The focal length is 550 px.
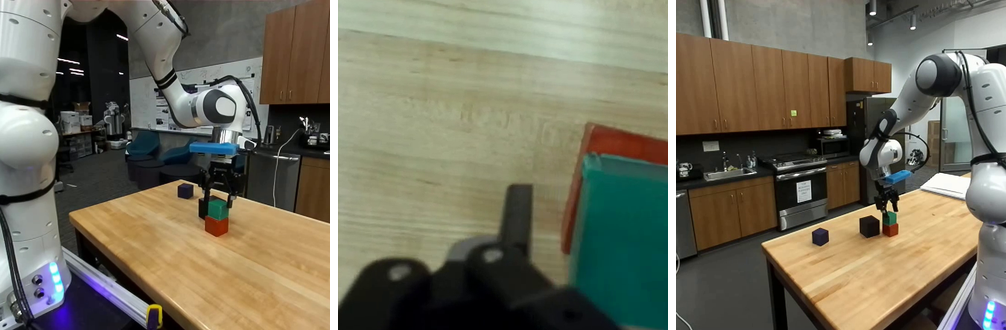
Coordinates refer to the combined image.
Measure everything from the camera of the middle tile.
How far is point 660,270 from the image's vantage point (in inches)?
6.33

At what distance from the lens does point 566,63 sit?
0.812 ft

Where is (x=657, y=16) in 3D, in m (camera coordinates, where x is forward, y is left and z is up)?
(0.240, -0.070, 0.067)

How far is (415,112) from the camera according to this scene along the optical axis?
0.851 feet

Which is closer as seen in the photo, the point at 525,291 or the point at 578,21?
the point at 525,291

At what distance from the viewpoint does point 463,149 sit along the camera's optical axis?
10.15 inches

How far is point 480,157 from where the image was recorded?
0.257 meters

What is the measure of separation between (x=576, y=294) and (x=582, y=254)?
0.070m

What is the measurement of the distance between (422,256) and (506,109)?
0.264 feet

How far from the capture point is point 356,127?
0.264m

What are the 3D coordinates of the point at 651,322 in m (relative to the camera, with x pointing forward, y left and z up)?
(0.161, -0.045, -0.047)

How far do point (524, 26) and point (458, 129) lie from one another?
0.185 ft

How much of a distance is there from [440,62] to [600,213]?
0.124 m

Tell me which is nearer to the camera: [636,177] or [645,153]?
[636,177]

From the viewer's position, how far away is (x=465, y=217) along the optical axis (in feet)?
0.856

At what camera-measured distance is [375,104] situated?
0.858 feet

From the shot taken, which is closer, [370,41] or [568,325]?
[568,325]
